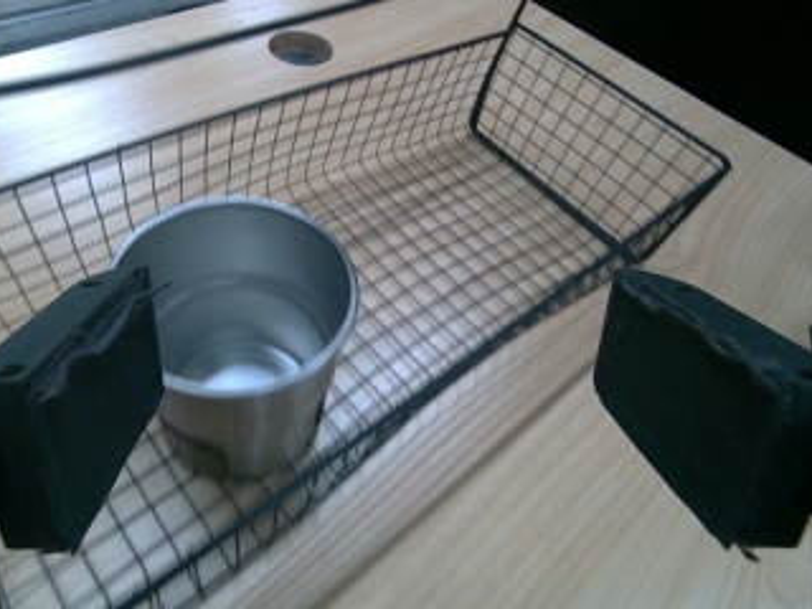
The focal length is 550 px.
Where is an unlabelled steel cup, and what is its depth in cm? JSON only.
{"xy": [244, 331], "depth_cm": 24.7}
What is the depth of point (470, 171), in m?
0.355
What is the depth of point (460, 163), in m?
0.358
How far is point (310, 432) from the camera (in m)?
0.226
